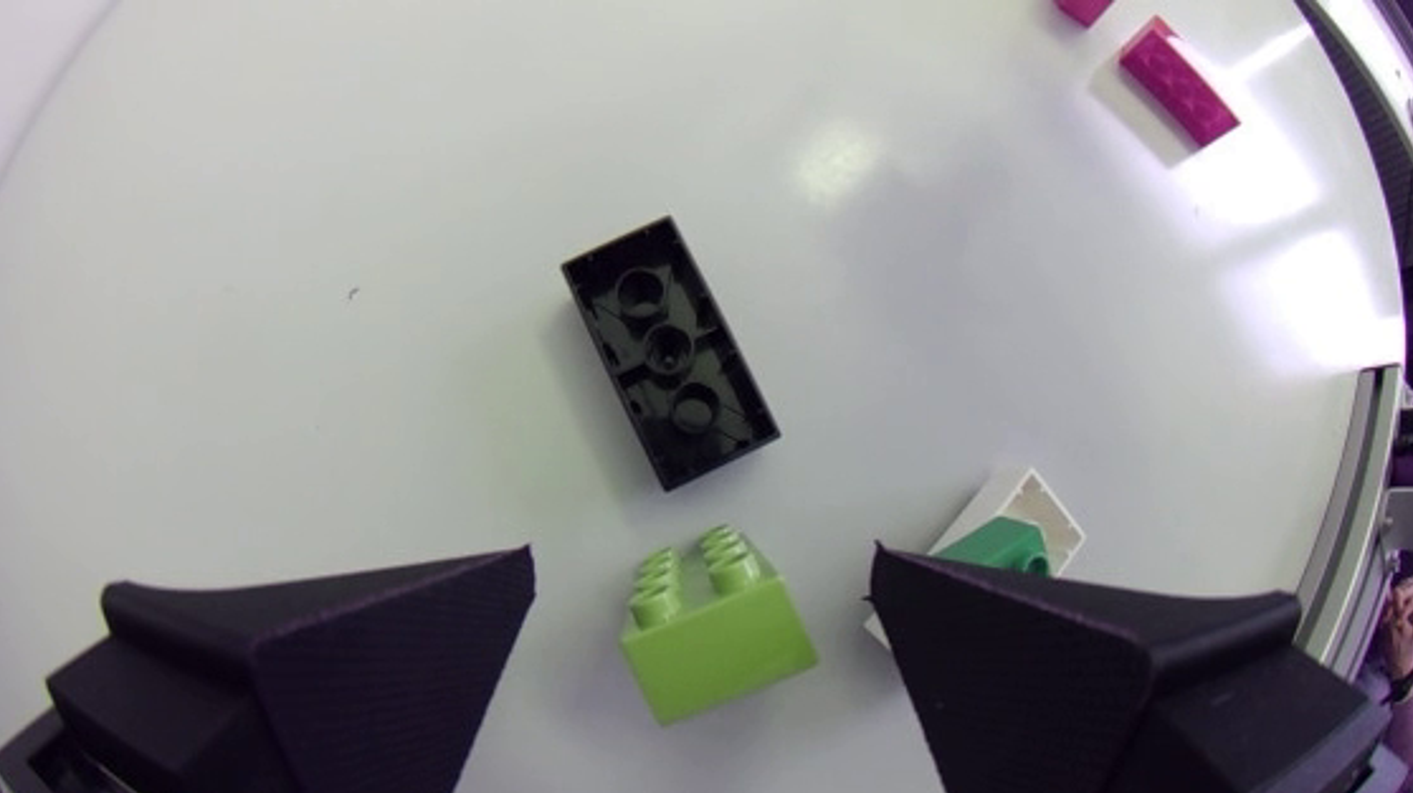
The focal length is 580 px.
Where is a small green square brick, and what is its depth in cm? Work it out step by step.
Position in the image: (715, 637)
Edge pixels: (626, 653), (786, 588)
Span in the image = sqrt((786 - 626)^2 + (653 - 588)^2) = 173 px
Actual span: about 3.0 cm
Depth = focal length * actual span / span in the image = 580 * 3.0 / 173 = 10.1 cm
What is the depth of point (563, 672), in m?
0.154
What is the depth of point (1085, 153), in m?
0.174
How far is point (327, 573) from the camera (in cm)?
15.4
